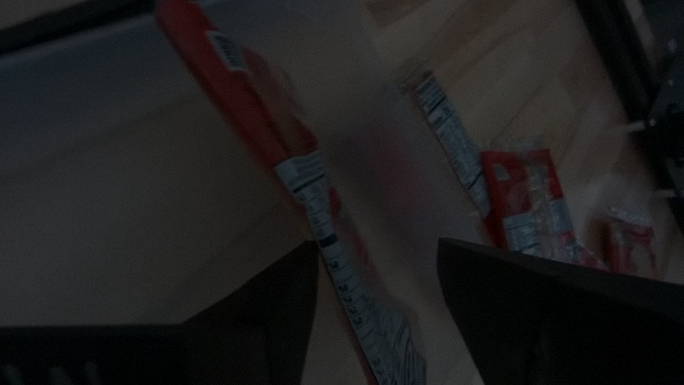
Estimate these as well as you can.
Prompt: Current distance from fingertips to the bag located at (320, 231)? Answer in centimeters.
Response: 2.4

